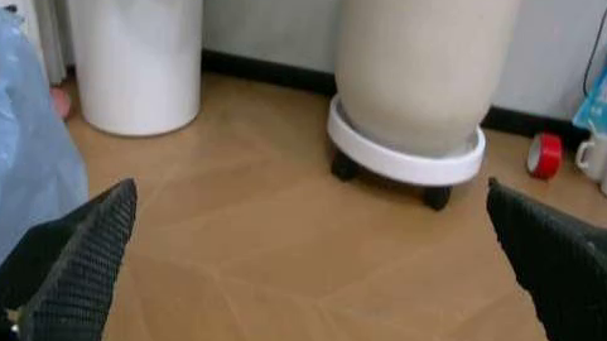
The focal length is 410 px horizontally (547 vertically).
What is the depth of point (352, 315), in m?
0.729
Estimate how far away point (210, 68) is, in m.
1.538
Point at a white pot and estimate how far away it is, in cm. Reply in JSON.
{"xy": [135, 11], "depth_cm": 99.3}
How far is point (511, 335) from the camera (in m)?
0.724
